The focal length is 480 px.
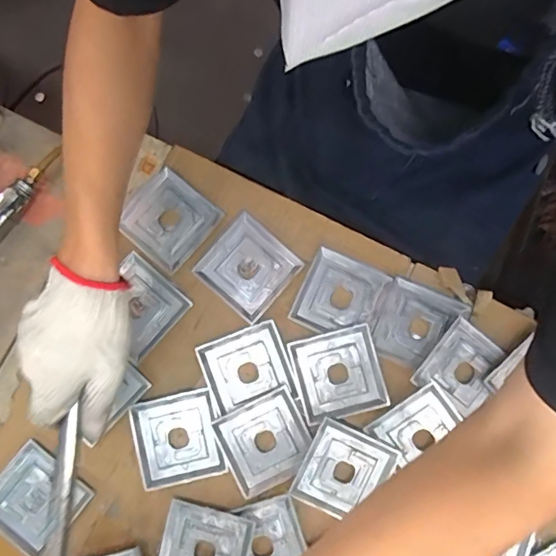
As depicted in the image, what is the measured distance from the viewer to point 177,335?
1.659ft

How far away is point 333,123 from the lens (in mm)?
534

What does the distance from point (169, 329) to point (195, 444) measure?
0.12m

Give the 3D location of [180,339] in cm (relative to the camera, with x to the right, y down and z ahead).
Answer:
(-10.5, 6.6, 50.6)

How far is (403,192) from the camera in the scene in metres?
0.57

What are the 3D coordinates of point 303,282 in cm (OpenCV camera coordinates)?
(2.8, 0.5, 52.2)

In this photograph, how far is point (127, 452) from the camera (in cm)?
49.2

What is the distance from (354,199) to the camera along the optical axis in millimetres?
570

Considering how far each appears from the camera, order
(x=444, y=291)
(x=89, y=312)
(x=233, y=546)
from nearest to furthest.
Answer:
(x=89, y=312) → (x=233, y=546) → (x=444, y=291)

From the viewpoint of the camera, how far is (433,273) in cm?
53.5

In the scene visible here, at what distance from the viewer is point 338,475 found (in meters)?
0.49

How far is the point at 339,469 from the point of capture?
49.5cm

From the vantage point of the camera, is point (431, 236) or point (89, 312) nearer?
point (89, 312)

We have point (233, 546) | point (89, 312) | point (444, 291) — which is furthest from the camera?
point (444, 291)

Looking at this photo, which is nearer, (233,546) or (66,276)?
(66,276)

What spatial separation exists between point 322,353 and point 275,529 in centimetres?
18.6

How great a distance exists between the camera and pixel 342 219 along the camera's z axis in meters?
0.57

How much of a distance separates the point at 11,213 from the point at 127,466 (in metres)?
0.30

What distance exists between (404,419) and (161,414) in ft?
0.84

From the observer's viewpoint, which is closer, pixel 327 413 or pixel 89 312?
pixel 89 312

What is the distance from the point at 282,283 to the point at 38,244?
271 mm

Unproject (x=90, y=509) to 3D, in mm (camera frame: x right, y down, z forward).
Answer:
(-195, 241, 481)

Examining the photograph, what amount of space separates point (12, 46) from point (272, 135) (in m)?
1.03
